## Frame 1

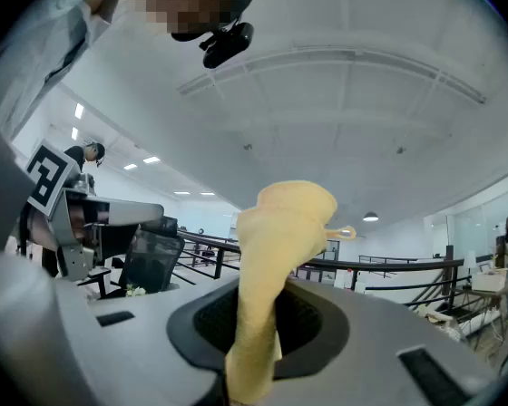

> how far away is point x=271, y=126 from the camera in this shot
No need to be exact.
9 ft from the camera.
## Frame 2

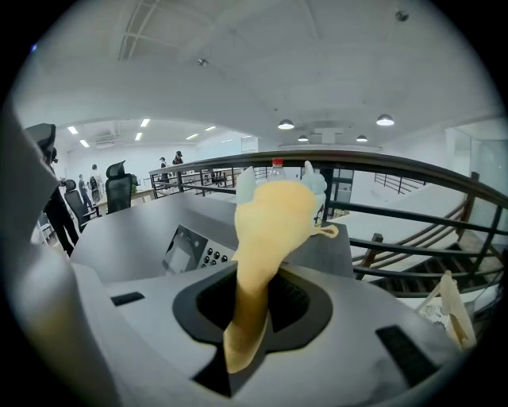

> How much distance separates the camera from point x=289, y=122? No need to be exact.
Point x=289, y=122 sits about 11 ft away.
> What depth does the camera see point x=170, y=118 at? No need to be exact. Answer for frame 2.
I'd say 7 ft.
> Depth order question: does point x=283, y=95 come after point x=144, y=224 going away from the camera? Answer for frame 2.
yes
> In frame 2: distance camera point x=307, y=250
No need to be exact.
Roughly 1 ft from the viewpoint.
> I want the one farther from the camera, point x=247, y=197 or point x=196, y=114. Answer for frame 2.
I think point x=196, y=114.
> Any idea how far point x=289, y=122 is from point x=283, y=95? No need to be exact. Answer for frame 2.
4 ft or so.
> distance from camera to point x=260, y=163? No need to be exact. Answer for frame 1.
14 ft, roughly.
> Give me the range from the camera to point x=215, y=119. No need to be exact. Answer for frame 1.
Around 9 ft.
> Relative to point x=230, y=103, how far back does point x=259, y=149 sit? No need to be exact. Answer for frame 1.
Approximately 4 ft.
